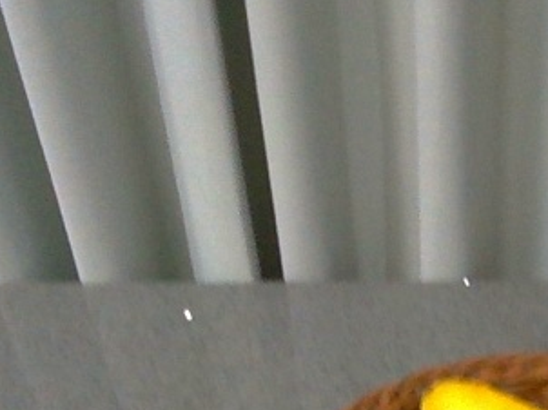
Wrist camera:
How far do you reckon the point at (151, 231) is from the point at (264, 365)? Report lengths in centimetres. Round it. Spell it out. Twenty centimetres
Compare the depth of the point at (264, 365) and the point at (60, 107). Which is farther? The point at (60, 107)
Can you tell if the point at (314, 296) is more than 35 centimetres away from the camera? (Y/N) Y
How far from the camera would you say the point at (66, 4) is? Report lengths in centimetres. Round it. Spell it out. Fifty-five centimetres
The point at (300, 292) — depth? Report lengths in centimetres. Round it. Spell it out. Fifty-eight centimetres
